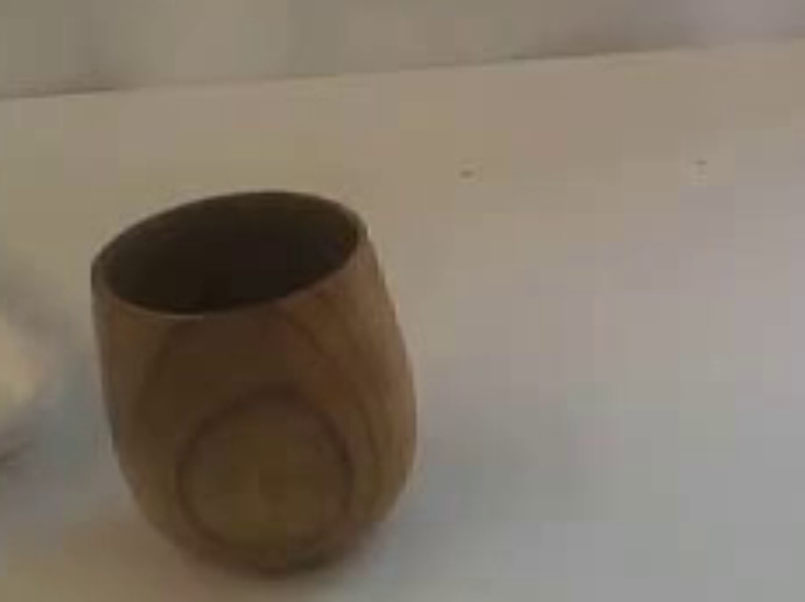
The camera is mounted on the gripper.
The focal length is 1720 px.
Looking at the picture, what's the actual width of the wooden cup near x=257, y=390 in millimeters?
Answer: approximately 79 mm
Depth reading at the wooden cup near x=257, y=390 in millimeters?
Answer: approximately 423 mm
